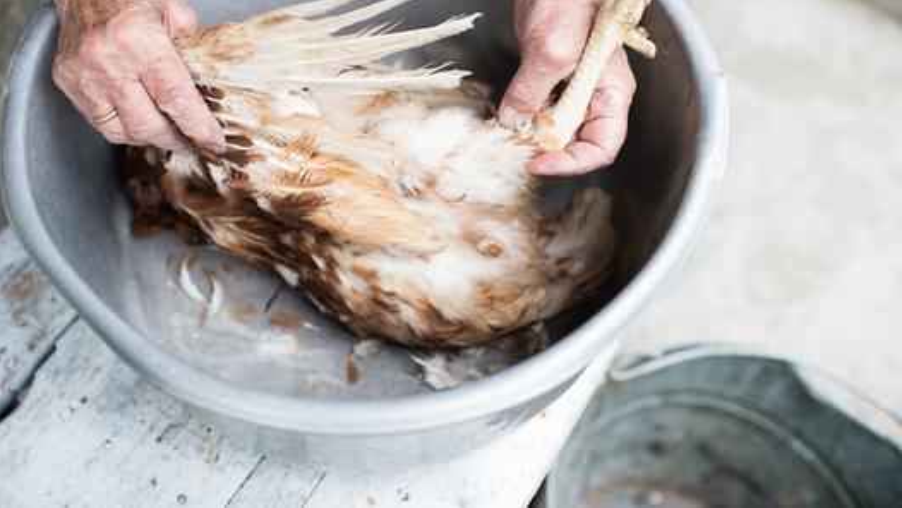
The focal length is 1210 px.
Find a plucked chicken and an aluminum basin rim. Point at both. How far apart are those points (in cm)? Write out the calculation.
Plucked chicken: pixel (388, 169), depth ≈ 94.4 cm
Aluminum basin rim: pixel (391, 407), depth ≈ 73.4 cm
Gap in the image plane ≈ 14.0 cm
Depth gap = 94.4 - 73.4 = 21.0 cm
Distance = √(gap in the image plane² + depth gap²) = √(14.0² + 21.0²) = 25.2 cm
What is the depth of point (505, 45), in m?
1.073
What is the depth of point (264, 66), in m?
0.896
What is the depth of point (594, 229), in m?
0.966
